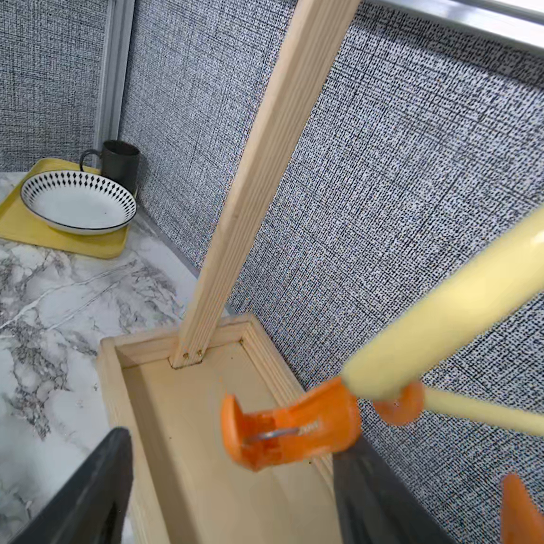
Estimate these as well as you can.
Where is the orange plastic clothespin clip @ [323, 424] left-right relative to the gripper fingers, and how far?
Probably 0.023 meters to the right.
